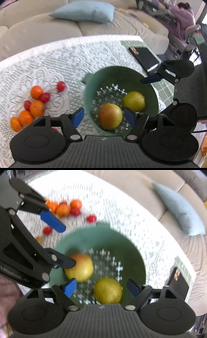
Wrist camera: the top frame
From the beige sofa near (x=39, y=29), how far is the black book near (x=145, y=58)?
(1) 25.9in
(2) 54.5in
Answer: (1)
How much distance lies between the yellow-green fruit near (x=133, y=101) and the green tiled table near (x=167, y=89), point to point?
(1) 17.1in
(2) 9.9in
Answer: (2)
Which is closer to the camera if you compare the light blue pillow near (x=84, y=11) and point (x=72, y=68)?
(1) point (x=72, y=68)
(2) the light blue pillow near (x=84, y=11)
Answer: (1)
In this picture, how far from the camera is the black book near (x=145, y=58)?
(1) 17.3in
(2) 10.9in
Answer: (1)
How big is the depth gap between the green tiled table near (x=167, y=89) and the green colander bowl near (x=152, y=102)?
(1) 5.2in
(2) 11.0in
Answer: (1)
